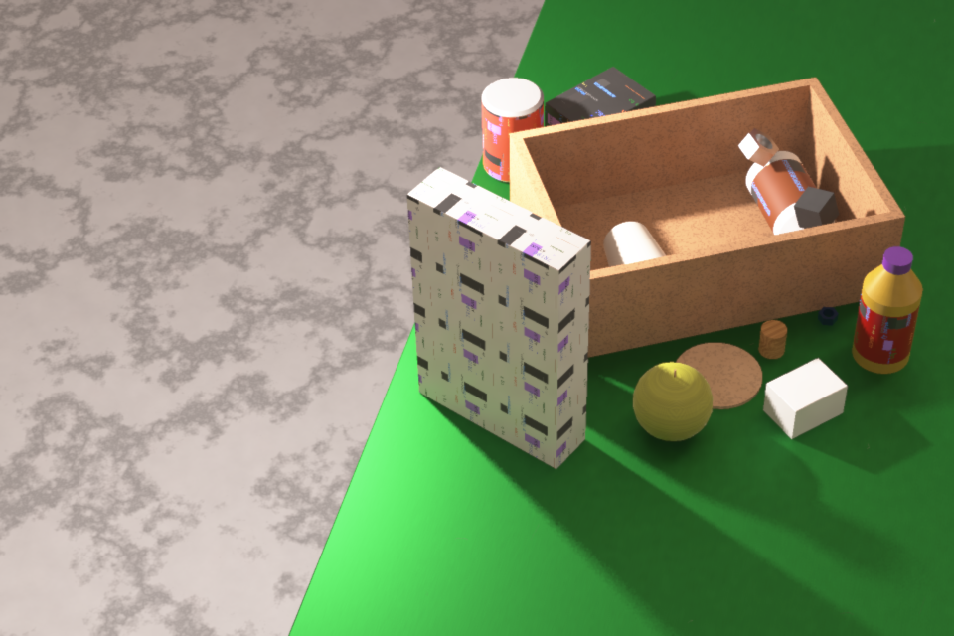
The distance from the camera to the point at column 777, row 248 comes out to 206 cm.
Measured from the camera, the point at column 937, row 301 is 215 cm away.
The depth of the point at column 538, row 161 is 222 cm.
